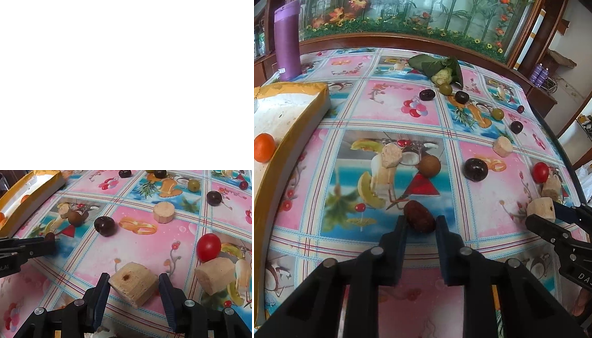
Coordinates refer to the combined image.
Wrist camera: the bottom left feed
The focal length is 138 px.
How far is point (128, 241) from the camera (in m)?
0.175
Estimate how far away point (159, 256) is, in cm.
15.8
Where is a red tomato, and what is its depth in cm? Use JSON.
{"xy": [209, 247], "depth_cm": 12.9}
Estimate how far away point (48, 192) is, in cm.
26.2
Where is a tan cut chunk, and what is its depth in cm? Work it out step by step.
Location: (134, 285)
Opposite edges: (121, 296), (149, 269)
Apparent size = √((149 − 121)² + (296 − 269)²) = 39 px
True size ≈ 3.1 cm
Distance from the camera = focal length × true size ÷ apparent size = 138 × 3.1 ÷ 39 = 11.0 cm
